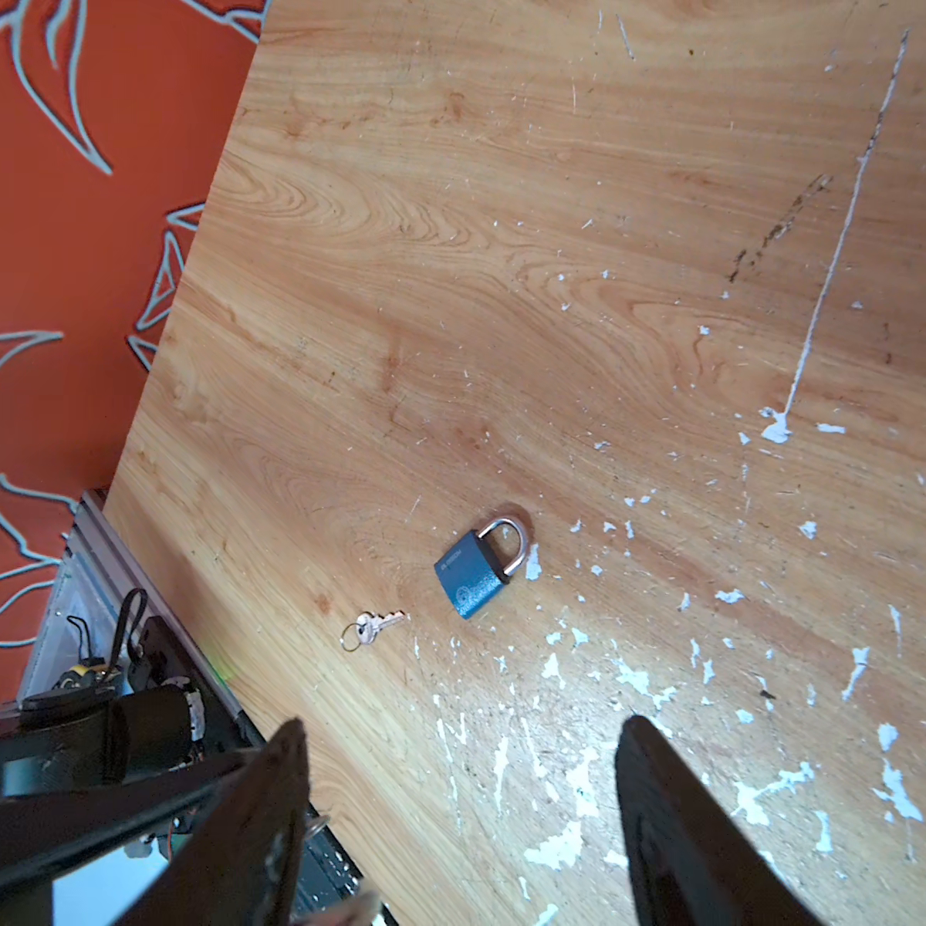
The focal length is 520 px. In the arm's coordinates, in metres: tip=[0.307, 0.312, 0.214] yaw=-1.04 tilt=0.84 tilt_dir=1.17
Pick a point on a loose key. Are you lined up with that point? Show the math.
Loose key: at (373, 624)
Spot straight below the gripper: (681, 615)
Offset right in the picture: about -0.201 m
Offset up in the picture: about -0.017 m
Picture right, in the arm's axes = (cos(yaw), sin(yaw)) = (cos(-1.04), sin(-1.04)) = (0.506, -0.862)
Picture up, in the arm's axes = (-sin(yaw), cos(yaw)) = (0.862, 0.506)
Move = offset right * picture right + offset up * picture up = -0.201 * (0.506, -0.862) + (-0.017) * (0.862, 0.506) = (-0.116, 0.165) m
New position = tip + move = (0.307, 0.312) + (-0.116, 0.165) = (0.191, 0.477) m
Length of the move = sqrt((-0.116)^2 + 0.165^2) = 0.202 m
Lined up (within 0.02 m)? 0.202 >= 0.02, so no
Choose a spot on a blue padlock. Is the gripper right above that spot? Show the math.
Blue padlock: at (468, 581)
Spot straight below the gripper: (681, 615)
Offset right in the picture: about -0.115 m
Offset up in the picture: about 0.014 m
Picture right, in the arm's axes = (cos(yaw), sin(yaw)) = (cos(-1.04), sin(-1.04)) = (0.506, -0.862)
Picture up, in the arm's axes = (-sin(yaw), cos(yaw)) = (0.862, 0.506)
Move = offset right * picture right + offset up * picture up = -0.115 * (0.506, -0.862) + 0.014 * (0.862, 0.506) = (-0.046, 0.106) m
New position = tip + move = (0.307, 0.312) + (-0.046, 0.106) = (0.261, 0.418) m
Length of the move = sqrt((-0.046)^2 + 0.106^2) = 0.116 m
Lined up (within 0.02 m)? 0.116 >= 0.02, so no
